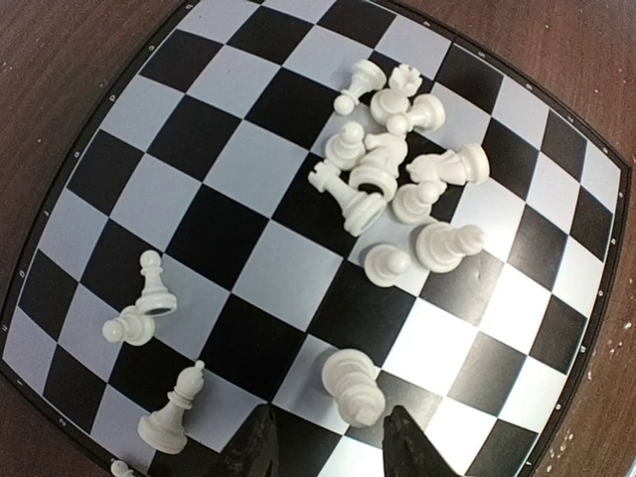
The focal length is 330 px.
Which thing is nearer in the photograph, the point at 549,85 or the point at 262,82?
the point at 262,82

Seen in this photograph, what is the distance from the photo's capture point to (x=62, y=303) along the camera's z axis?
11.5 centimetres

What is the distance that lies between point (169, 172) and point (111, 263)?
45mm

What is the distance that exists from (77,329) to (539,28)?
332mm

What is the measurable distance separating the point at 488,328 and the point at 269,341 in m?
0.090

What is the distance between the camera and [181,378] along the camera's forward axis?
11.0cm

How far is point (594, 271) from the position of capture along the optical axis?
0.137 metres

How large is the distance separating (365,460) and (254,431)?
6.9cm

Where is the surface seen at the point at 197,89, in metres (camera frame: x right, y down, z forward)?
(-0.058, -0.070, 0.130)

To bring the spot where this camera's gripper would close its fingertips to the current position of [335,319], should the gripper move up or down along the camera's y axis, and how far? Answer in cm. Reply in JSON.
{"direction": "up", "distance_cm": 2.6}

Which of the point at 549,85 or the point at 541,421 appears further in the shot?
the point at 549,85

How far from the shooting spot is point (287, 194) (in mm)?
128

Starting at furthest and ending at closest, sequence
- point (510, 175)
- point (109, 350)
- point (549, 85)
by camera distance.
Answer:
1. point (549, 85)
2. point (510, 175)
3. point (109, 350)

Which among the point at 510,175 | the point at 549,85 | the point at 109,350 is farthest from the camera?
the point at 549,85

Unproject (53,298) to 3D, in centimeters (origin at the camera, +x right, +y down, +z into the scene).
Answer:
(-12.3, 2.3, 11.5)

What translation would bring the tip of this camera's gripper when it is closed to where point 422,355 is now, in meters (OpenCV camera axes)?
(0.037, -0.010, 0.032)

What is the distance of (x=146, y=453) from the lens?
0.111 m

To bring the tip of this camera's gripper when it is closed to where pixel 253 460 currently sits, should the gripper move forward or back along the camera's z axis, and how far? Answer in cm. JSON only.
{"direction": "back", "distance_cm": 3.0}

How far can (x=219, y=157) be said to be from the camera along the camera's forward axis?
0.127 m

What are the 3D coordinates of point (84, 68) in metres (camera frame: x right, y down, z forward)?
(-0.145, -0.107, 0.144)

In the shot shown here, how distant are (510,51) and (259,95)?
0.162 meters

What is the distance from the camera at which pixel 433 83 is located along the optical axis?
0.139 meters

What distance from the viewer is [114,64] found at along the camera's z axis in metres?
0.146

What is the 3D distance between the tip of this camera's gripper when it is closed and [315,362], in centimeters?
3.1

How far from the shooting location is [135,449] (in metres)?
0.111

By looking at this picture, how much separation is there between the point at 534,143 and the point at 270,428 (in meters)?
0.168
